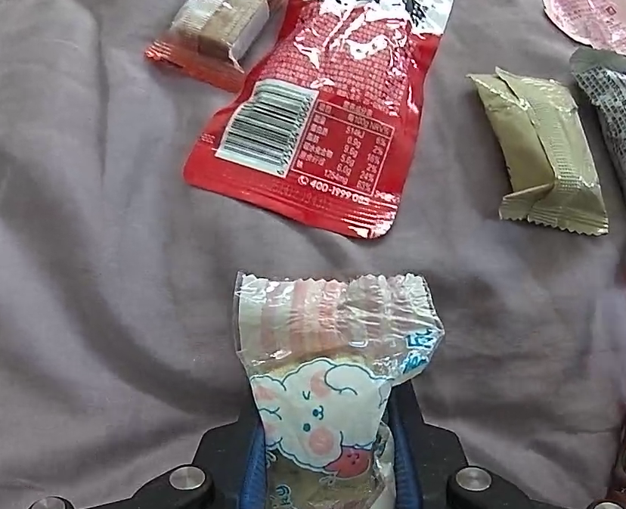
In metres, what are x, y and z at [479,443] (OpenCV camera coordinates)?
(0.044, 0.050, 0.110)

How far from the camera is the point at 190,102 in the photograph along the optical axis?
142mm

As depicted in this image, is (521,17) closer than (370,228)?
No

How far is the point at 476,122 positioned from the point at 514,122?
1.6cm

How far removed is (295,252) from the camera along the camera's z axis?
0.416 ft

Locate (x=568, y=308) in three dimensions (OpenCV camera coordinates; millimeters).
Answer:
(75, 16, 122)

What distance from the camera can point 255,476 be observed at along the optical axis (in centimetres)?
8.1

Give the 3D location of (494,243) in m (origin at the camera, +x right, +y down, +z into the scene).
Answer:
(0.053, -0.004, 0.128)

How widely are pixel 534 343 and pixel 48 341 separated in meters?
0.136

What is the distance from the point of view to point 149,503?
6.8cm

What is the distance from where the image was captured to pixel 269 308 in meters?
0.109

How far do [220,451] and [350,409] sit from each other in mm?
28

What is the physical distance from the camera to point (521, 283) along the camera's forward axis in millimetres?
124

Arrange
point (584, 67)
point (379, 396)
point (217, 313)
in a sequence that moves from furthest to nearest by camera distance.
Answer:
1. point (584, 67)
2. point (217, 313)
3. point (379, 396)

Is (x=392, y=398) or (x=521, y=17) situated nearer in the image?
(x=392, y=398)

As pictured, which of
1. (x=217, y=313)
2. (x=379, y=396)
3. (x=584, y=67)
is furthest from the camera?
(x=584, y=67)

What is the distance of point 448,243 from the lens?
0.128m

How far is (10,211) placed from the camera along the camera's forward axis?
12.5cm

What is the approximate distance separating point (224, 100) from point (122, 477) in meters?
0.116

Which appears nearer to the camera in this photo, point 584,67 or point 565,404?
point 565,404

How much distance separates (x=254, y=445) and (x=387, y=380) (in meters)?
0.031

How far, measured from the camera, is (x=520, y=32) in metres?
0.156

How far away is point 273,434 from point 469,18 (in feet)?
0.532
